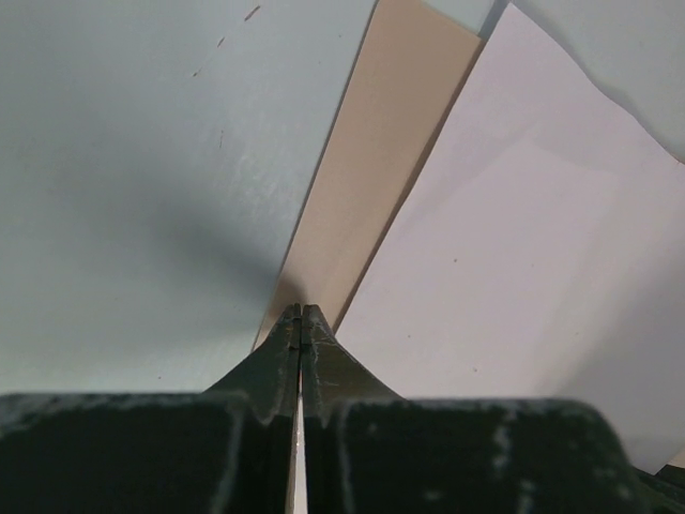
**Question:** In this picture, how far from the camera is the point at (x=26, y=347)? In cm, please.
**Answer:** The camera is 11.2 centimeters from the point at (x=26, y=347).

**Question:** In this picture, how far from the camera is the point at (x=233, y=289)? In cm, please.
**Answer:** The camera is 13.7 centimeters from the point at (x=233, y=289).

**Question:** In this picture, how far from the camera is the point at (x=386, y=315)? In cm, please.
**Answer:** The camera is 17.6 centimeters from the point at (x=386, y=315).

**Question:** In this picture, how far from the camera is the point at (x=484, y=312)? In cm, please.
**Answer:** The camera is 20.6 centimeters from the point at (x=484, y=312).

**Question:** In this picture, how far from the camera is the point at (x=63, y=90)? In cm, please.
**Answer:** The camera is 9.3 centimeters from the point at (x=63, y=90).

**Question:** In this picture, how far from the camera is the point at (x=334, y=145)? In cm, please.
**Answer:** The camera is 13.2 centimeters from the point at (x=334, y=145).

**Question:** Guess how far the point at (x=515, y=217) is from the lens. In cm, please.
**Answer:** The depth is 18.8 centimeters.

